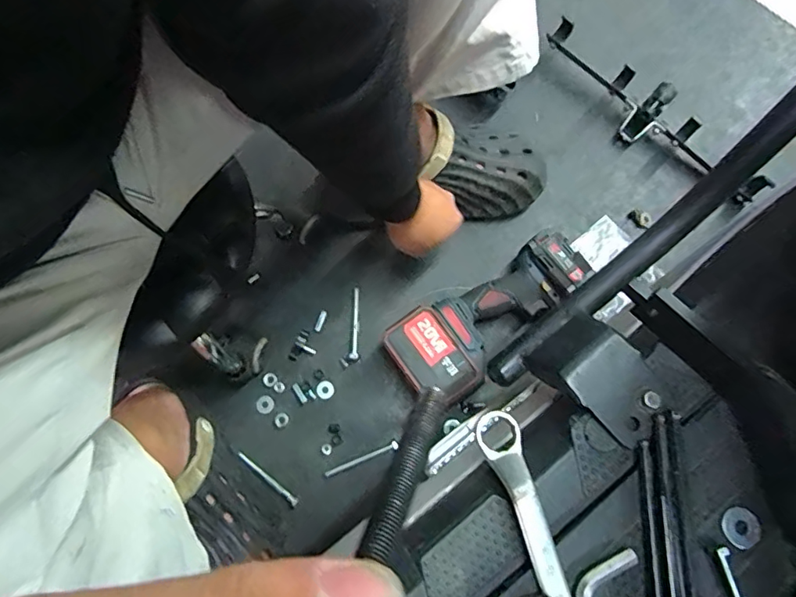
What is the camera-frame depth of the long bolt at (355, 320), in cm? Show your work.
Edges: (354, 287), (353, 362)
Actual size across the line of sight ≈ 9.9 cm
Apparent size = √((354 − 353)² + (362 − 287)²) = 75 px
Focal length ≈ 530 px
Distance = focal length × actual size / apparent size = 530 × 9.9 / 75 = 70.0 cm
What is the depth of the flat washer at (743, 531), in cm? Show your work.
Edges: (740, 506), (740, 550)
Actual size across the line of sight ≈ 2.5 cm
Apparent size = 550 − 506 = 44 px
Distance = focal length × actual size / apparent size = 530 × 2.5 / 44 = 30.1 cm
